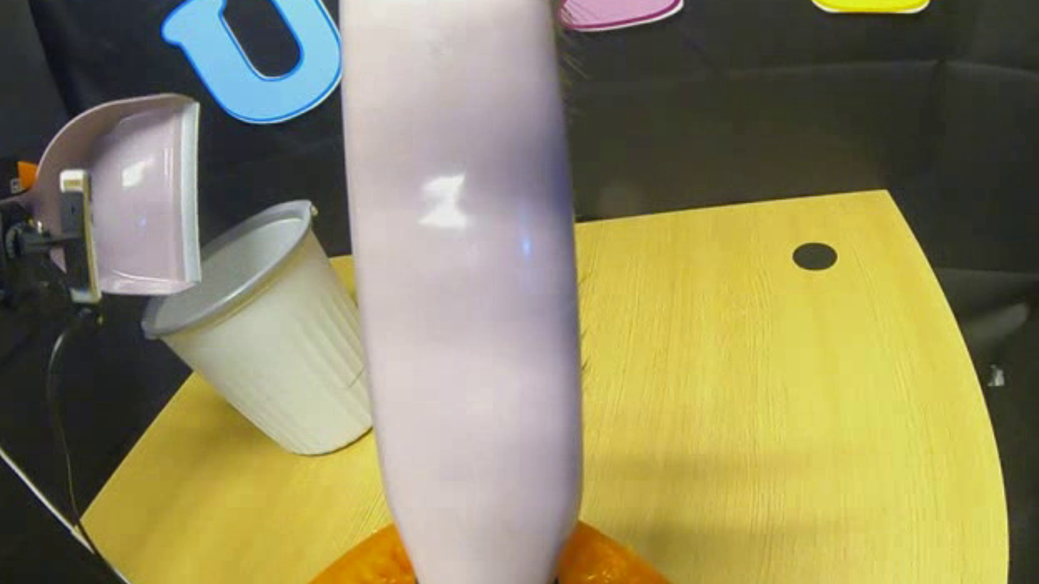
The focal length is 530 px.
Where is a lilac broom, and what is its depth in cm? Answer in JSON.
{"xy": [458, 282], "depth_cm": 8.5}
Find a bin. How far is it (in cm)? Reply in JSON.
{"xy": [267, 340], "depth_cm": 48.0}
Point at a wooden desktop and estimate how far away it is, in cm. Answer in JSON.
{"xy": [766, 431], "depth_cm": 38.5}
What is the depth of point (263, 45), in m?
0.687
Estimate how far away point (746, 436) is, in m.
0.390
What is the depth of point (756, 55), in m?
0.506
